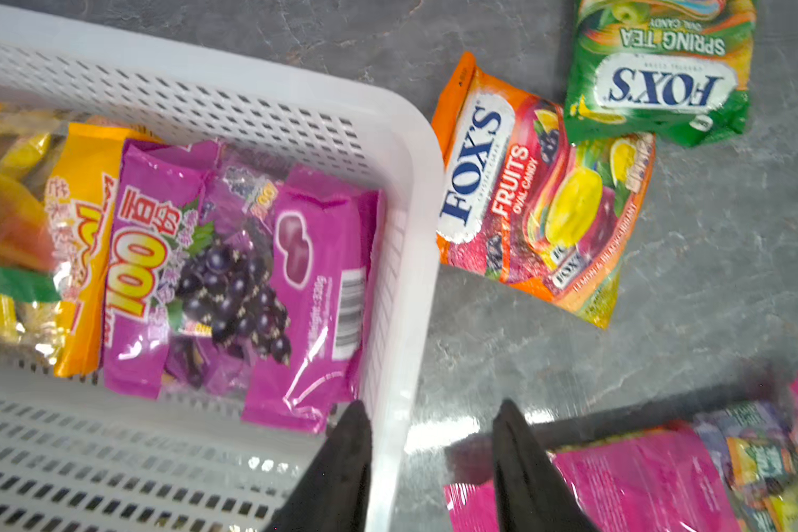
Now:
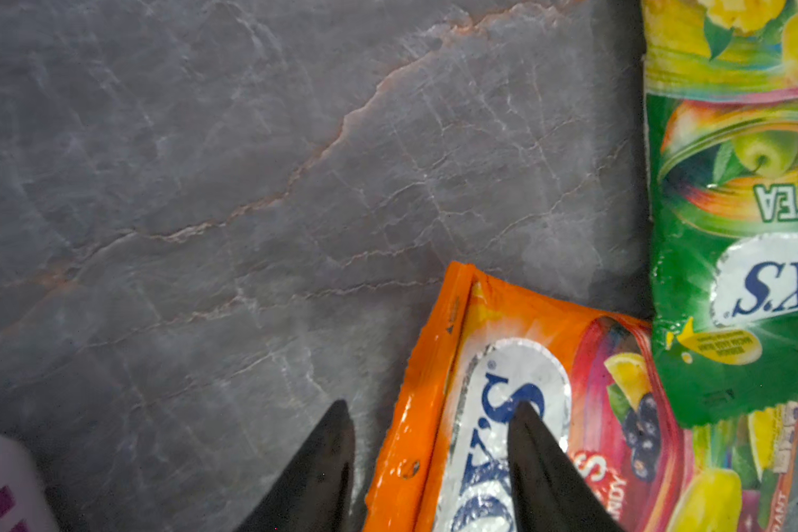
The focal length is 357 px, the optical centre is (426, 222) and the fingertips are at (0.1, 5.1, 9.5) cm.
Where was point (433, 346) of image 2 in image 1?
[452, 89]
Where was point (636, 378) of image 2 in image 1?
[551, 122]
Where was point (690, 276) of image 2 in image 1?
[584, 74]
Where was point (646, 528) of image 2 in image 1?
[545, 187]
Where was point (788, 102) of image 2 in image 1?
out of view
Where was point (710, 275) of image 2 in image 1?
[594, 74]
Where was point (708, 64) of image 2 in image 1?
out of view
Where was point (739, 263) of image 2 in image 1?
[608, 67]
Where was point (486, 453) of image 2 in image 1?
[471, 142]
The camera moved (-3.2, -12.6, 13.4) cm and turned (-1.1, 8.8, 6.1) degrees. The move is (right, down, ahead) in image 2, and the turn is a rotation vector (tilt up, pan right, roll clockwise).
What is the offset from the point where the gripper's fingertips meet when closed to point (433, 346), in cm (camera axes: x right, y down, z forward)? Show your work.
Match in image 1: (452, 89)
Lens distortion: small, but non-square pixels can throw off triangulation
Depth: about 11.5 cm
Right of the camera: about 0.2 cm
Down from the camera: about 3.7 cm
Offset = (right, down, depth) - fingertips = (0.2, 3.7, 11.5) - (0.1, 5.1, 9.5) = (0.1, -1.4, 2.0) cm
Between the fingers? no
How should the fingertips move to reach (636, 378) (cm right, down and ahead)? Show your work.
Match in image 1: (551, 122)
Lens distortion: small, but non-square pixels can throw off triangulation
Depth: about 12.2 cm
Right of the camera: about 7.2 cm
Down from the camera: about 5.0 cm
Offset = (right, down, depth) - fingertips = (7.2, 5.0, 12.2) - (0.1, 5.1, 9.5) = (7.1, -0.1, 2.7) cm
Between the fingers? no
